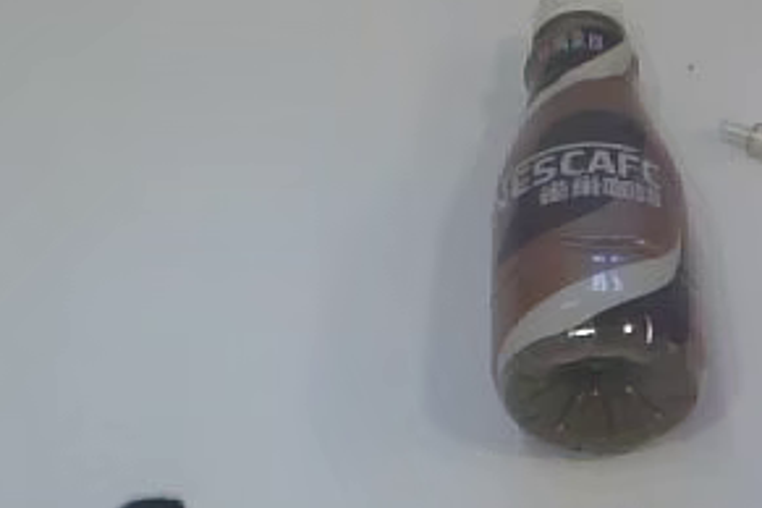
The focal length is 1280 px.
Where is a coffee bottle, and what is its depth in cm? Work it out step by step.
Location: (595, 315)
Edge pixels: (496, 221), (684, 221)
Size in the image = 684 - 496 = 188 px
Physical size ≈ 5.3 cm
Depth = focal length · physical size / size in the image = 1280 · 5.3 / 188 = 36.1 cm
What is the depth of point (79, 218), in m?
0.437
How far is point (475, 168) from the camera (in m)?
0.439
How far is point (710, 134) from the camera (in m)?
0.442
